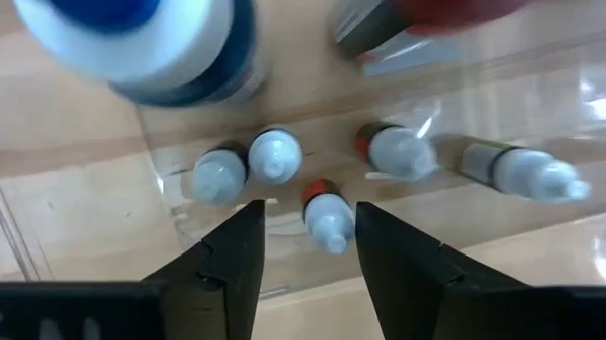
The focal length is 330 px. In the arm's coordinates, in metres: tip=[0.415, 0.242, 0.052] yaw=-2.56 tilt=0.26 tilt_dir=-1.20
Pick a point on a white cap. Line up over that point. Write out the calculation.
White cap: pixel (276, 148)
Going straight down, the gripper lands at: (316, 218)
Offset right in the image ≈ -0.013 m
Offset up in the image ≈ 0.024 m
Image right, in the arm's axes = (cos(yaw), sin(yaw)) = (cos(-2.56), sin(-2.56)) = (-0.836, -0.549)
Image up, in the arm's axes = (-sin(yaw), cos(yaw)) = (0.549, -0.836)
Move = offset right * image right + offset up * image up = -0.013 * (-0.836, -0.549) + 0.024 * (0.549, -0.836) = (0.024, -0.013) m
Goal = tip + move = (0.415, 0.242) + (0.024, -0.013) = (0.439, 0.229) m
Distance to move = sqrt(0.024^2 + (-0.013)^2) = 0.027 m
Already lined up (within 0.02 m)? 0.027 >= 0.02, so no
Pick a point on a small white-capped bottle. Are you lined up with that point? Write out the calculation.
Small white-capped bottle: pixel (219, 170)
Going straight down, the gripper lands at: (316, 218)
Offset right in the image ≈ -0.031 m
Offset up in the image ≈ 0.017 m
Image right, in the arm's axes = (cos(yaw), sin(yaw)) = (cos(-2.56), sin(-2.56)) = (-0.836, -0.549)
Image up, in the arm's axes = (-sin(yaw), cos(yaw)) = (0.549, -0.836)
Move = offset right * image right + offset up * image up = -0.031 * (-0.836, -0.549) + 0.017 * (0.549, -0.836) = (0.035, 0.003) m
Goal = tip + move = (0.415, 0.242) + (0.035, 0.003) = (0.450, 0.245) m
Distance to move = sqrt(0.035^2 + 0.003^2) = 0.035 m
Lined up (within 0.02 m)? 0.035 >= 0.02, so no
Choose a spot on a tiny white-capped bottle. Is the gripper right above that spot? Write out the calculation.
Tiny white-capped bottle: pixel (519, 170)
Going straight down, the gripper lands at: (316, 218)
Offset right in the image ≈ 0.068 m
Offset up in the image ≈ 0.016 m
Image right, in the arm's axes = (cos(yaw), sin(yaw)) = (cos(-2.56), sin(-2.56)) = (-0.836, -0.549)
Image up, in the arm's axes = (-sin(yaw), cos(yaw)) = (0.549, -0.836)
Move = offset right * image right + offset up * image up = 0.068 * (-0.836, -0.549) + 0.016 * (0.549, -0.836) = (-0.048, -0.051) m
Goal = tip + move = (0.415, 0.242) + (-0.048, -0.051) = (0.367, 0.191) m
Distance to move = sqrt((-0.048)^2 + (-0.051)^2) = 0.070 m
Lined up (within 0.02 m)? 0.070 >= 0.02, so no
